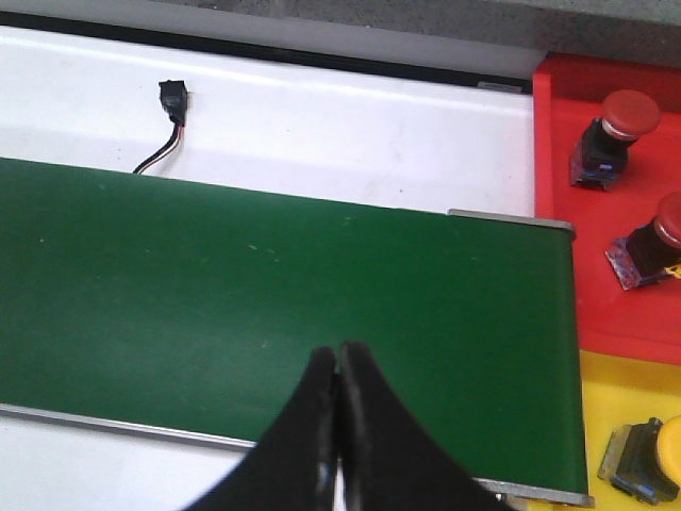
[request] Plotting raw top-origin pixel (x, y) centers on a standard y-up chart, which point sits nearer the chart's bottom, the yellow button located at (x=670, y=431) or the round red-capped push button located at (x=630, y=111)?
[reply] the round red-capped push button
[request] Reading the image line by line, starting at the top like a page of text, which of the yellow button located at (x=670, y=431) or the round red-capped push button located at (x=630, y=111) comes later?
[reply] the yellow button
